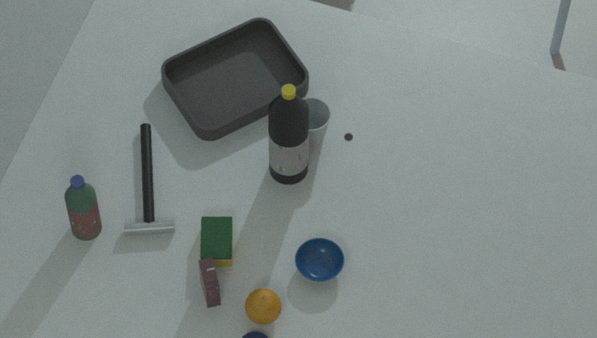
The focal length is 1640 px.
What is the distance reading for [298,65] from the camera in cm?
381.2

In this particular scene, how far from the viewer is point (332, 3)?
4787mm

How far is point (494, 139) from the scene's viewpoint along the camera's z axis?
3.75 meters

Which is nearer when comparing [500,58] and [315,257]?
[315,257]

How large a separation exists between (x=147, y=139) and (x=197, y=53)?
0.26m

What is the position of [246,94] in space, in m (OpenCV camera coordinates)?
(-0.122, -0.174, 3.810)

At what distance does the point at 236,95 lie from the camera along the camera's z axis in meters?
3.81

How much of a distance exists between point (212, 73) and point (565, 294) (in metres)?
0.97

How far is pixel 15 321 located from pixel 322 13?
3.463 ft

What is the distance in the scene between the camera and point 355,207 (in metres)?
3.65

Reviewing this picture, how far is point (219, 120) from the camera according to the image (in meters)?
3.77

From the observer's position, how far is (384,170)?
370.5 cm

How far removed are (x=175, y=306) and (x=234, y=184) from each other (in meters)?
0.33

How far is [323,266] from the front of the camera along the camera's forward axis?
357.0cm

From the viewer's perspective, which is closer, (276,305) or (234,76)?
(276,305)

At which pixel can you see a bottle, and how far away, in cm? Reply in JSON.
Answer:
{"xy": [288, 136], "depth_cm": 351.7}

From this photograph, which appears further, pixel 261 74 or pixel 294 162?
pixel 261 74

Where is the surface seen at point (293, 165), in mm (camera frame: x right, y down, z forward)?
(-12, -7, 3617)
